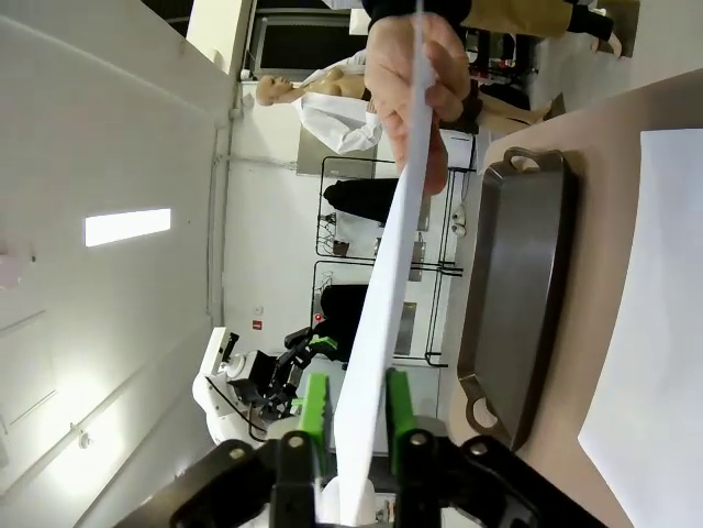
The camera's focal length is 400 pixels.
Input: distance camera the surface at (245, 107)
Output: About 4.2 metres.
Input: how far away is the surface at (80, 268) from the camera in this shot
Output: About 2.0 metres.
Input: Estimate the distance between the camera and the surface at (276, 289).
Output: About 4.5 metres.
Input: How far off is the surface at (350, 251) from whoever took this picture?
Output: About 4.3 metres.
Input: Which of the surface at (60, 202) or the surface at (302, 304) is the shorter distance from the camera?
Output: The surface at (60, 202).
Input: Please tell me the depth of the surface at (341, 202) as seen from the camera.
Output: About 3.9 metres.
